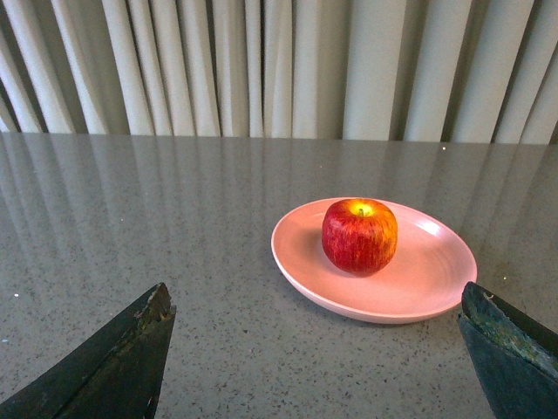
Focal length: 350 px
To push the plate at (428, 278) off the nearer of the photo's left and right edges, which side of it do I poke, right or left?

left

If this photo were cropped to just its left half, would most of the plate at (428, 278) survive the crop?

no

